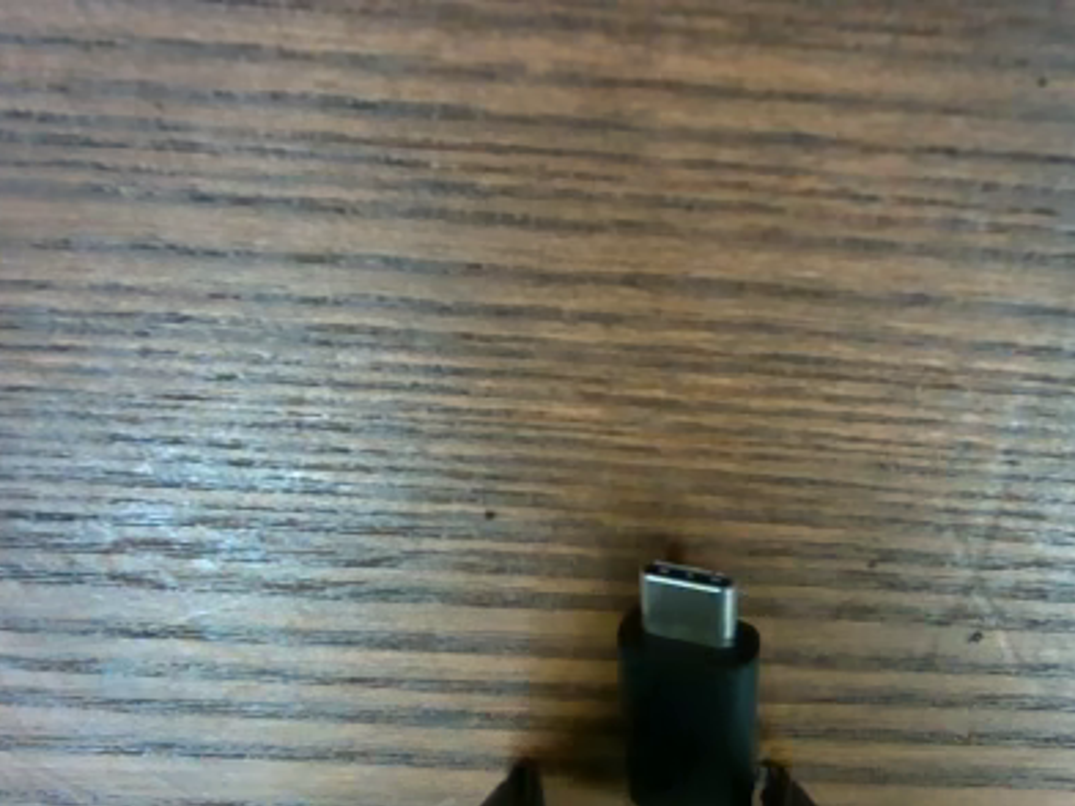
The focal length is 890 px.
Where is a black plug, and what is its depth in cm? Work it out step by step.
Location: (689, 645)
Edges: (629, 774), (755, 774)
Span in the image = 755 - 629 = 126 px
Actual span: about 1.2 cm
Distance = focal length * actual span / span in the image = 890 * 1.2 / 126 = 8.5 cm
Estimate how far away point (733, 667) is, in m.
0.079
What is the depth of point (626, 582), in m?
0.080
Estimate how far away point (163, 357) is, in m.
0.068
